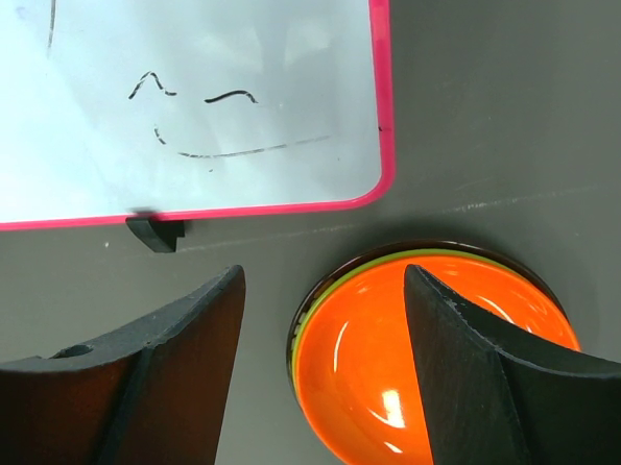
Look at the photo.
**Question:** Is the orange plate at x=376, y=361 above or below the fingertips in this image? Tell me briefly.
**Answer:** The orange plate at x=376, y=361 appears below the fingertips in the image.

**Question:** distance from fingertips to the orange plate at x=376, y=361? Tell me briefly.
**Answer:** Roughly 4.5 inches.

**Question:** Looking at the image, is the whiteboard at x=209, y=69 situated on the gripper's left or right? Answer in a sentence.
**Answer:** It's left for the whiteboard at x=209, y=69.

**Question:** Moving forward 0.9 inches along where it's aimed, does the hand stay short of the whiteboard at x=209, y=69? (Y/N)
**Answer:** Y

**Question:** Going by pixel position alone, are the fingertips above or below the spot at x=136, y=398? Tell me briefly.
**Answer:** In the picture, the fingertips are above the spot at x=136, y=398.

